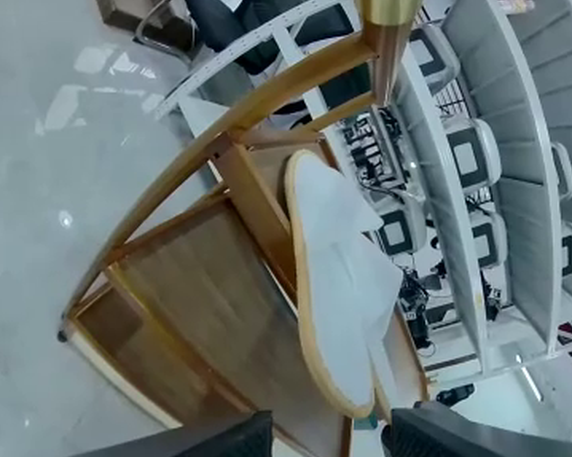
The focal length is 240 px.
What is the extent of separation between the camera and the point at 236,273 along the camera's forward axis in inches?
17.73

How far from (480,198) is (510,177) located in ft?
1.049

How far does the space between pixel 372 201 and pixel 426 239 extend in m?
0.339

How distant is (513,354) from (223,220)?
6.317m

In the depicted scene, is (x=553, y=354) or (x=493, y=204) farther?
(x=493, y=204)

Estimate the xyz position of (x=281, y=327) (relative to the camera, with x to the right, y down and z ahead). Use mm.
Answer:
(-15, 207, 485)

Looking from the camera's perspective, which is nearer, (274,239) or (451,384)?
(274,239)

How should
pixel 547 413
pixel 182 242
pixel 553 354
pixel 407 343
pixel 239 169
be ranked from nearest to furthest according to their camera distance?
pixel 239 169
pixel 182 242
pixel 407 343
pixel 553 354
pixel 547 413

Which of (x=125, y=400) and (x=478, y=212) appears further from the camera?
(x=478, y=212)

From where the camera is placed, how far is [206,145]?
0.169 meters

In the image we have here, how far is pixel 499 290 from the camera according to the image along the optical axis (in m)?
1.018

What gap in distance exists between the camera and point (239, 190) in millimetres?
167

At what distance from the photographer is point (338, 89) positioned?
3.557 ft

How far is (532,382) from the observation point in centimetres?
238.9

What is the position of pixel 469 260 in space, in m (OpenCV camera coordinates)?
(0.743, 0.094, 0.814)

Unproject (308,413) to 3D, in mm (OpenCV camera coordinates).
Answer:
(33, 381, 406)

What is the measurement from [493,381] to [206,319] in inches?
233.71

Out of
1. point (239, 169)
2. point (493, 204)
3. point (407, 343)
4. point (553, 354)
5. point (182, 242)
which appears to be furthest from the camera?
point (493, 204)

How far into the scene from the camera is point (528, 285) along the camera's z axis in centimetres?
98.5

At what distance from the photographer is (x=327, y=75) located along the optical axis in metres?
0.149

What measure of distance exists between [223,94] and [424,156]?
1.259 m

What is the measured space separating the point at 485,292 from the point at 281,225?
1.458m

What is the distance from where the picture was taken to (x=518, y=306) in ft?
3.732
